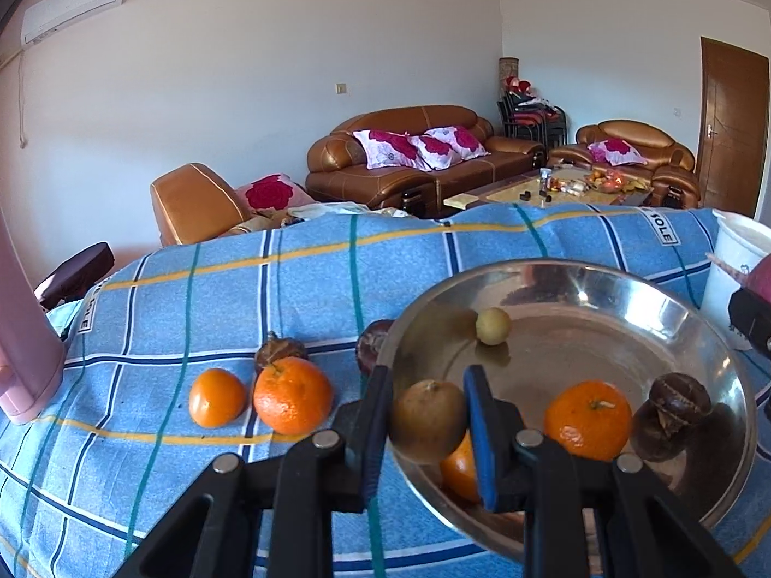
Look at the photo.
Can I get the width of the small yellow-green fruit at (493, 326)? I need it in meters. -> Approximately 0.027 meters.
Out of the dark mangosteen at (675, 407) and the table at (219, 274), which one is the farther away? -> the table
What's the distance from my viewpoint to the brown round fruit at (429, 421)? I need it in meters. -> Roughly 0.097 meters from the viewpoint.
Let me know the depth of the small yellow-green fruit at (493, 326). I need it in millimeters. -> It's about 229 millimeters away.
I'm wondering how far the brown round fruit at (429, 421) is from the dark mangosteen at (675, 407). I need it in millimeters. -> The distance is about 147 millimeters.
